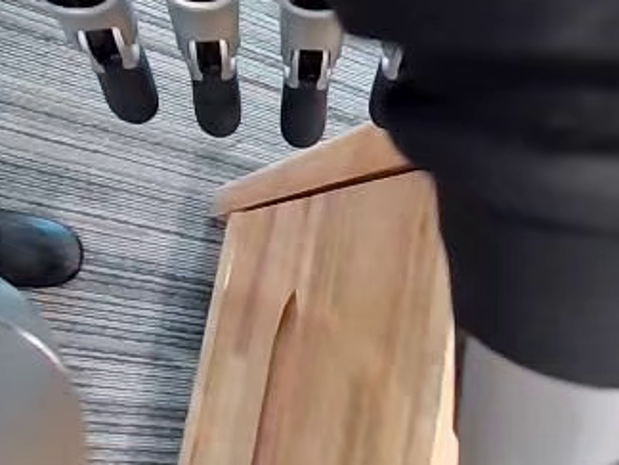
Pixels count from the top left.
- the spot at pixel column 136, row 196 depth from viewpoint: 23.0 in
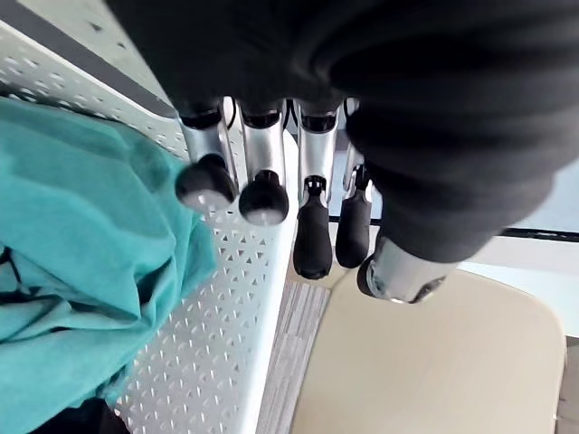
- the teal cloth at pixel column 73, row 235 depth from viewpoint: 5.1 in
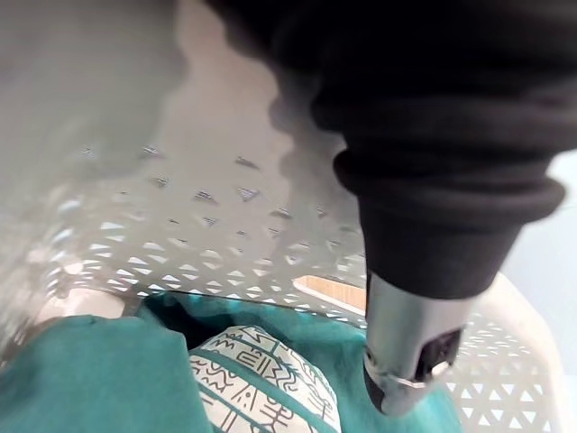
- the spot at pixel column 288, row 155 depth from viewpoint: 2.7 in
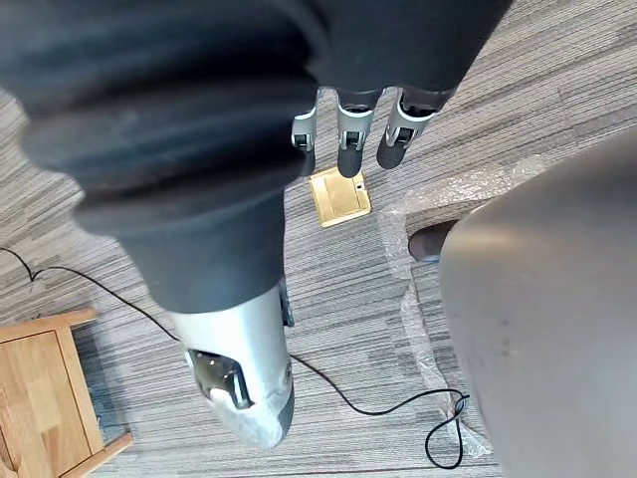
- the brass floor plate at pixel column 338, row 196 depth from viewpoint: 24.9 in
